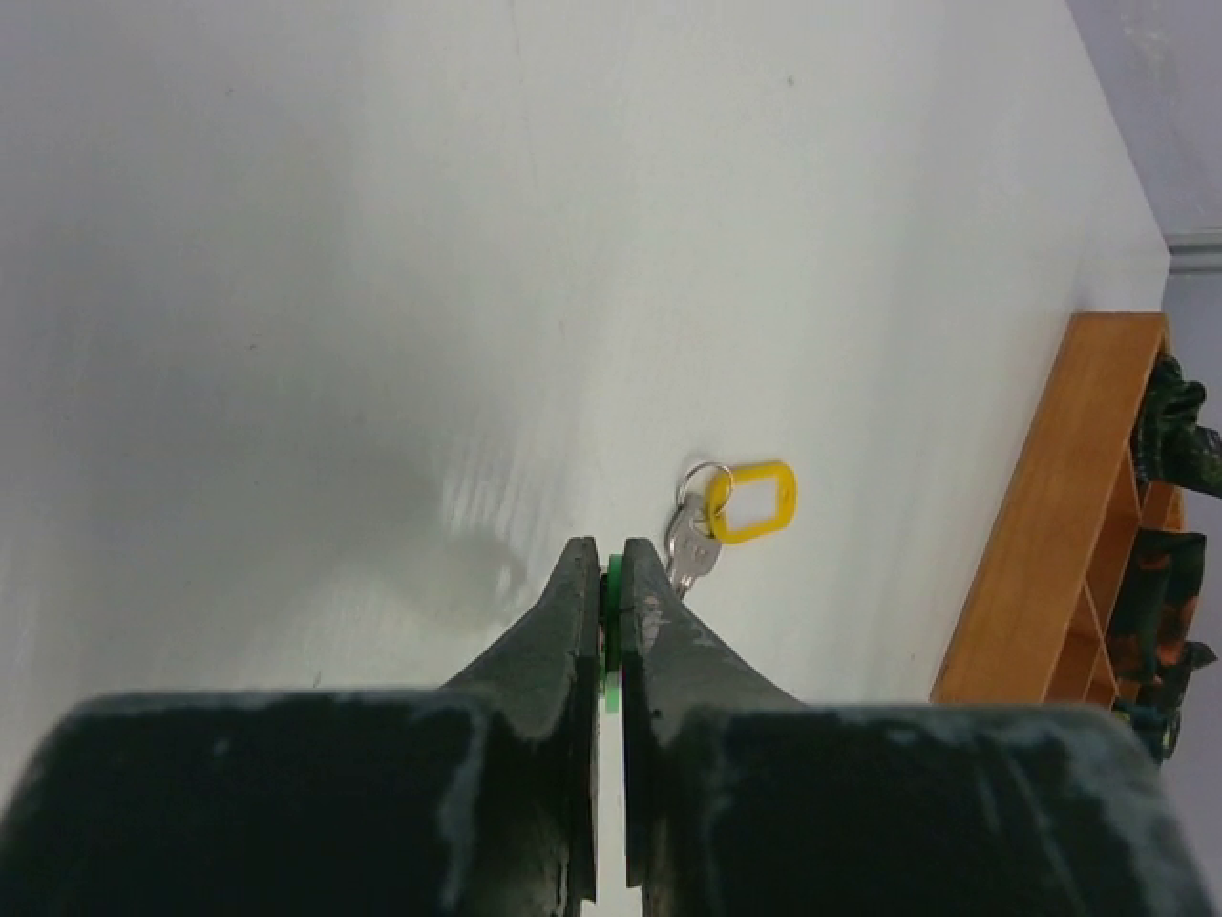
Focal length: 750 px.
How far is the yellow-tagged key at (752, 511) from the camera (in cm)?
25.4
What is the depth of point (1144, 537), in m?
0.452
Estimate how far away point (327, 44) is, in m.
0.128
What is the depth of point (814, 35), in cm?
22.8
